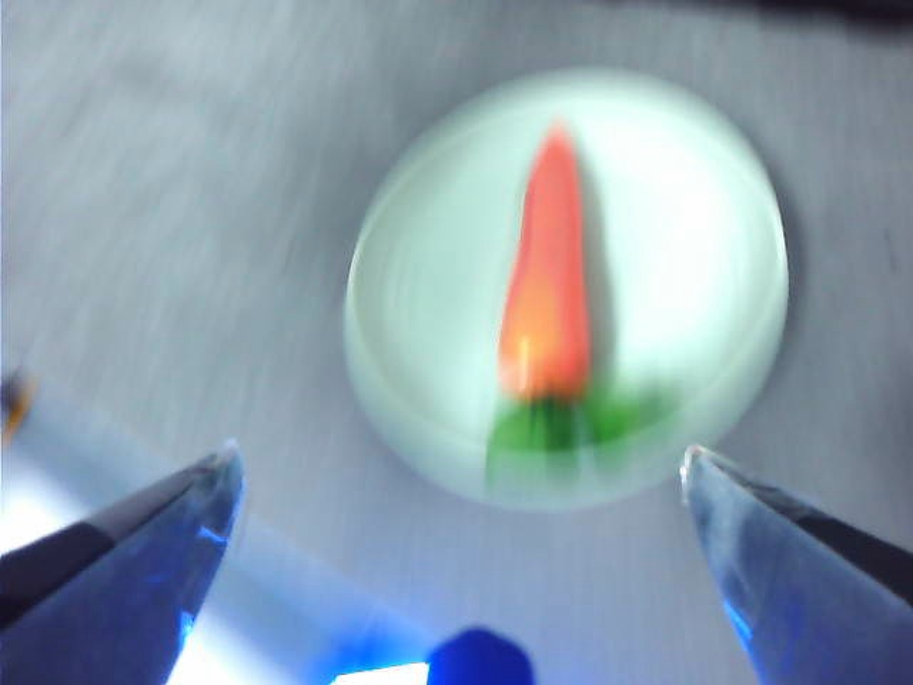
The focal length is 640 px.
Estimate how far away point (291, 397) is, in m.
0.348
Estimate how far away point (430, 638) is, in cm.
28.5
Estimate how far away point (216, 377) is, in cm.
37.1
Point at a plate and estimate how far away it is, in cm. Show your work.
Location: (686, 243)
Edge pixels: (345, 320), (786, 261)
Span in pixels = sqrt((786 - 345)**2 + (320 - 261)**2) = 445 px
Real span ~ 21.4 cm
Depth = focal length * real span / span in pixels = 640 * 21.4 / 445 = 30.8 cm
